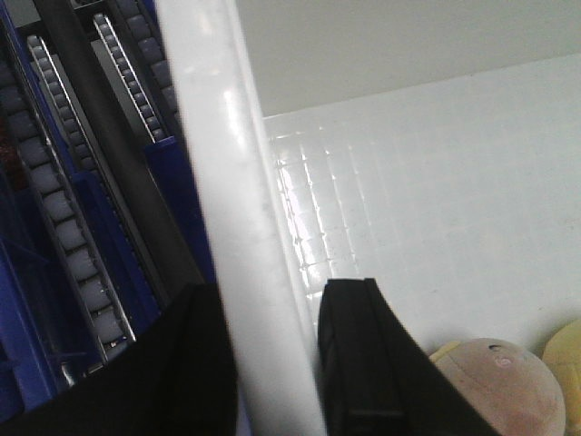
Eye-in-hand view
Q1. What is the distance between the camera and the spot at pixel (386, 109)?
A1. Its depth is about 32.0 centimeters.

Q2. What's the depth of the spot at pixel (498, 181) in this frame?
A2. Looks like 33.0 centimeters.

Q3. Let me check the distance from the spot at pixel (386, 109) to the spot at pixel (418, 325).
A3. I get 15.3 centimeters.

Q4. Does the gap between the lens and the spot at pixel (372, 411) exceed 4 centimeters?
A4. Yes.

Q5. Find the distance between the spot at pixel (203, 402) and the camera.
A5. It's about 7.4 centimeters away.

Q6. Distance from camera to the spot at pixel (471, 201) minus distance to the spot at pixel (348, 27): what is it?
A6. The spot at pixel (471, 201) is 10.9 centimeters farther back.

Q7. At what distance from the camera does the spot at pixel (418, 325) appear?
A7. Roughly 31.3 centimeters from the viewpoint.

